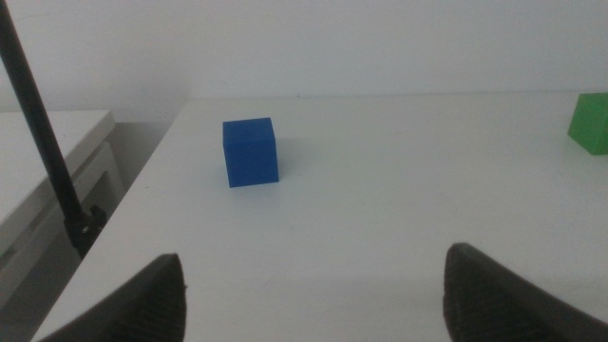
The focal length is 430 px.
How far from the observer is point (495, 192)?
1.385 feet

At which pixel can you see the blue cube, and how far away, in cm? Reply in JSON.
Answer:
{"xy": [252, 150], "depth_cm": 42.8}

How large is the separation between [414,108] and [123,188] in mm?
470

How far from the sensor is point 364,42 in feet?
1.989

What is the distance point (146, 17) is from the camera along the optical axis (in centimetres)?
60.1

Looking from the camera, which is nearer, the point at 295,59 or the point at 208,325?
the point at 208,325

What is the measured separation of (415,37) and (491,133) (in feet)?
0.567

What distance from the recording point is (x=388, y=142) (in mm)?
522

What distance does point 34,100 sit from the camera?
428 millimetres

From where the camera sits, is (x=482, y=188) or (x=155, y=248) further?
(x=482, y=188)

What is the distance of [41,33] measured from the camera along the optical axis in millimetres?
619

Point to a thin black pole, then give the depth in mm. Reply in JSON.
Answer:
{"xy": [43, 134], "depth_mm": 441}

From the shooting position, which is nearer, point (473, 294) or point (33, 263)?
point (473, 294)

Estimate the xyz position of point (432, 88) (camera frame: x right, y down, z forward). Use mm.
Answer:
(190, -122, 637)

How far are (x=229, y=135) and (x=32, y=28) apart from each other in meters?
0.394

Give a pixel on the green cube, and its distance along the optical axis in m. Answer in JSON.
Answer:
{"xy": [591, 124], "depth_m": 0.474}

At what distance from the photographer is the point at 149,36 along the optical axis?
616 millimetres

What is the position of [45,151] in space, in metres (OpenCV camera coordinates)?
(-0.267, -0.020, 0.447)

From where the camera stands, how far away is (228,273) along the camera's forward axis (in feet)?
1.133

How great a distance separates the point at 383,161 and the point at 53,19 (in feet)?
1.643
